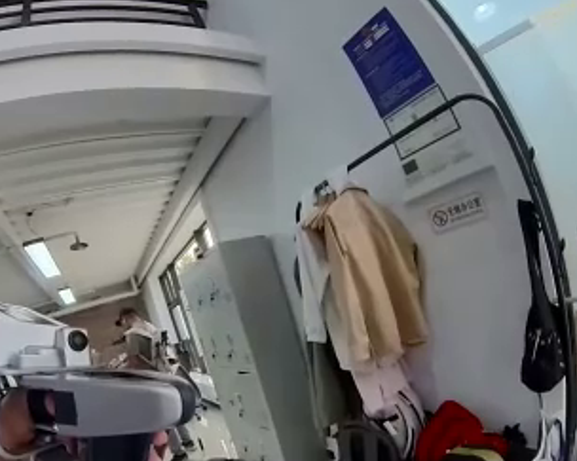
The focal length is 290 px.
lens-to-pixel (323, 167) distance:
5.1 feet
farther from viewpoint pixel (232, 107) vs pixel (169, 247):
pixel (169, 247)
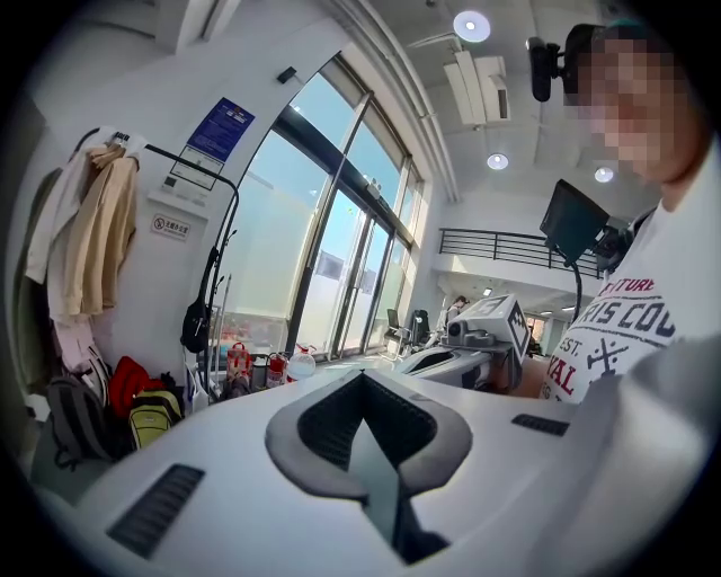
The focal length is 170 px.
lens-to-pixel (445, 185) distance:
10.6 feet
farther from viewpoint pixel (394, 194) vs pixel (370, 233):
pixel (394, 194)
